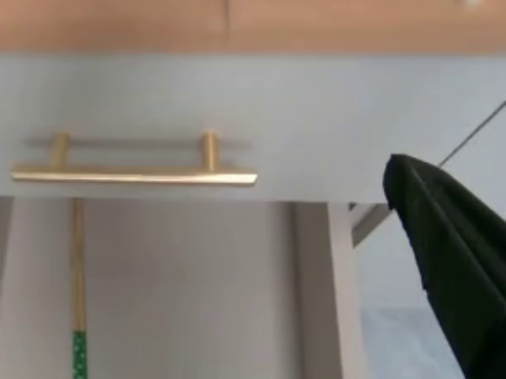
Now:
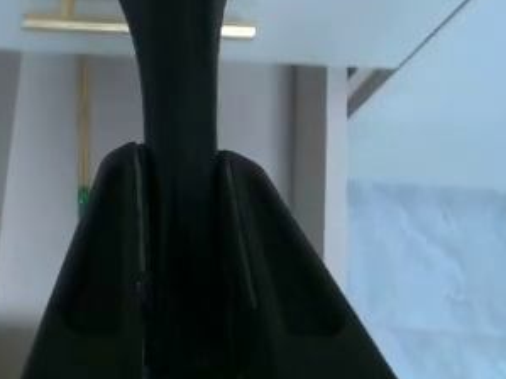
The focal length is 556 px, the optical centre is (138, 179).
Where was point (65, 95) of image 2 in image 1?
[58, 236]
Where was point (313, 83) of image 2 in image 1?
[314, 219]
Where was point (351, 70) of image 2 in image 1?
[352, 204]
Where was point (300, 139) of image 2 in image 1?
[305, 276]
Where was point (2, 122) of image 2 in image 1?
out of view
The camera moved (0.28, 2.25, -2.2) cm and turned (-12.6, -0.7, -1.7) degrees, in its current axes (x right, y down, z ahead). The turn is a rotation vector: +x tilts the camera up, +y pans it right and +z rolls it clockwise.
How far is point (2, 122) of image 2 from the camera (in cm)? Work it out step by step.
Same point in image 1: out of view, so can't triangulate
Estimated depth ≈ 60.8 cm
